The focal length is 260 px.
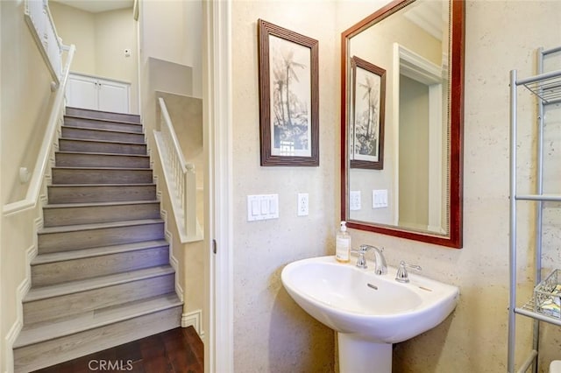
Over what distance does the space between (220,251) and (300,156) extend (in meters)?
0.59

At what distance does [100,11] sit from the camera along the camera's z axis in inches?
219

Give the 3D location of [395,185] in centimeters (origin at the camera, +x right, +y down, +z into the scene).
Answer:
(55, -1, 124)

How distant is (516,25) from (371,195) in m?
0.81

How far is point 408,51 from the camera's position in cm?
118

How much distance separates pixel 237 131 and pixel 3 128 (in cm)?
165

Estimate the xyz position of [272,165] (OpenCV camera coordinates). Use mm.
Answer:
(-39, -100, 1228)

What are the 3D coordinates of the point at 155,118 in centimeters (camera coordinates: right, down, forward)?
(-159, -87, 334)

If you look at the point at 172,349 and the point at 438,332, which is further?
the point at 172,349

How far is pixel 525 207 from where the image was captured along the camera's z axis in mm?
831

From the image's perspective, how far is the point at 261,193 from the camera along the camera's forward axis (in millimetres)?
1215

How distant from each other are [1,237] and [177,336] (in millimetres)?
1367

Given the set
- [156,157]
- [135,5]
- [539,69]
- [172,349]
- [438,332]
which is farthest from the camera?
[135,5]

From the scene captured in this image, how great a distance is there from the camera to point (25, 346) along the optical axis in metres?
1.72

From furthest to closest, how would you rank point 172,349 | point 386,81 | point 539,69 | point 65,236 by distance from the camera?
1. point 65,236
2. point 172,349
3. point 386,81
4. point 539,69

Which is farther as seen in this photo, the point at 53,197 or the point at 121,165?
the point at 121,165

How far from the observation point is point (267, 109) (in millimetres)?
1206

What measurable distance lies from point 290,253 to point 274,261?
0.10 m

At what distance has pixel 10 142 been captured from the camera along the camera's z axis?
5.82ft

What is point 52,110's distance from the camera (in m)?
2.78

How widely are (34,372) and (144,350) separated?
2.13 feet

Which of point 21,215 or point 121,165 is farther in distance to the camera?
point 121,165

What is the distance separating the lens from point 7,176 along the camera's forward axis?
1693mm
